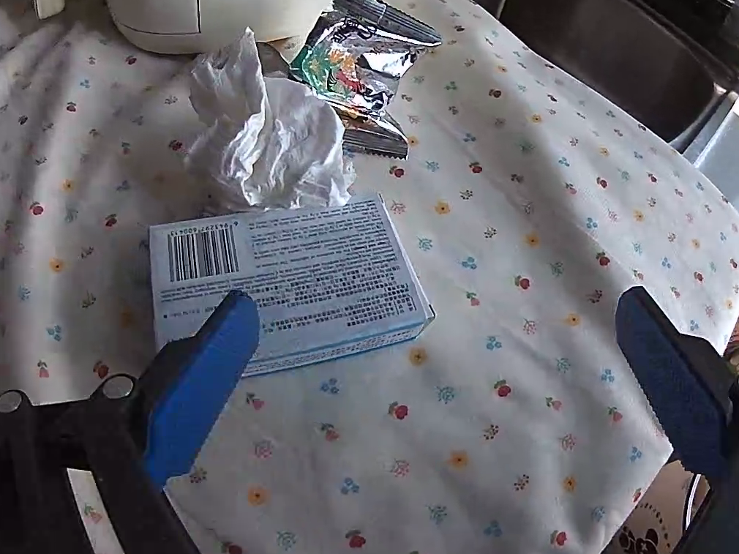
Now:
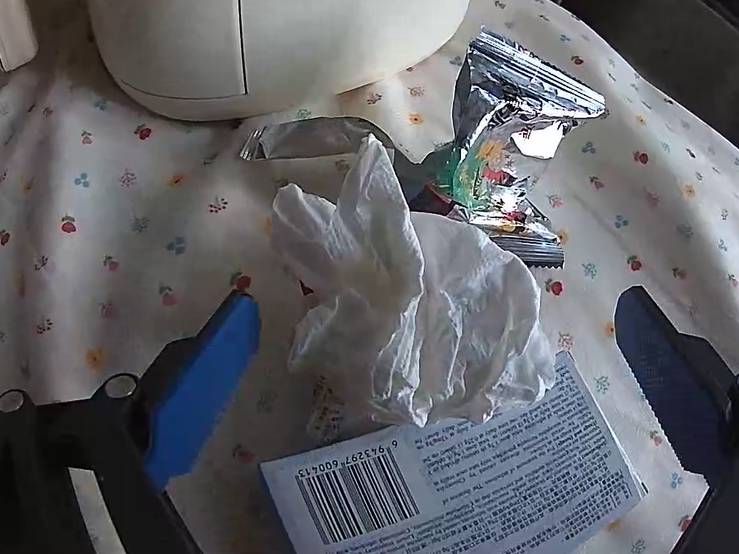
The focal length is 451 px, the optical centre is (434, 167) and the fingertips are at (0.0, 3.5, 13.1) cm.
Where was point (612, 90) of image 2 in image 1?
[483, 48]
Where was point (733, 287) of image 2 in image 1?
[570, 194]
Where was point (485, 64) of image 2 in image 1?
[341, 5]
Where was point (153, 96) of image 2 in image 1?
[139, 33]
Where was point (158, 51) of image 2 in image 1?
[144, 2]
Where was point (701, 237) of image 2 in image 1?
[541, 152]
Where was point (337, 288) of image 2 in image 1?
[218, 116]
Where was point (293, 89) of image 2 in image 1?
[230, 32]
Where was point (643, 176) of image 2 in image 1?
[495, 106]
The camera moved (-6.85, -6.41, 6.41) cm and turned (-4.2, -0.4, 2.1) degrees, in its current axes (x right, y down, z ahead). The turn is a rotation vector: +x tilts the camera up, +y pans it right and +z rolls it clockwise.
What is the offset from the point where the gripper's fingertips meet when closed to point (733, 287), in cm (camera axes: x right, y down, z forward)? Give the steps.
Same point in image 1: (570, 194)
Lens distortion: too large to triangulate
Estimated depth ≈ 17.9 cm
Right of the camera ≈ 14.6 cm
Down from the camera ≈ 5.9 cm
From the fingertips = (right, down, depth) − fingertips = (14.6, 5.9, 17.9) − (0.0, 3.5, 13.1) = (14.6, 2.4, 4.8) cm
Would the fingertips close on that exact spot? no
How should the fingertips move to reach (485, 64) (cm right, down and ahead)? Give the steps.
Same point in image 1: (341, 5)
Lens distortion: small
Without the rotation = (341, 5) rotated by (4.2, 0.4, -2.1) degrees = (335, -30)
Shift in x = 335 − 485 = -150 px
Pixels from centre = 335 − 434 = -99 px
Depth = (focal length × move right − pixels from centre × move ahead) / shift = (451 × (-6.85) − (-99) × 6.41) / (-150) = (-3089.35 − (-634.59)) / (-150) = -2454.76 / (-150) = 16.4 cm
Right of the camera = (x − centre x) × depth / focal length = (485 − 434) × 16.4 / 451 = 1.9 cm
Down from the camera = (y − centre y) × depth / focal length = (64 − 167) × 16.4 / 451 = -3.7 cm
From the fingertips = (right, down, depth) − fingertips = (1.9, -3.7, 16.4) − (0.0, 3.5, 13.1) = (1.9, -7.2, 3.3) cm
Would the fingertips close on that exact spot? no
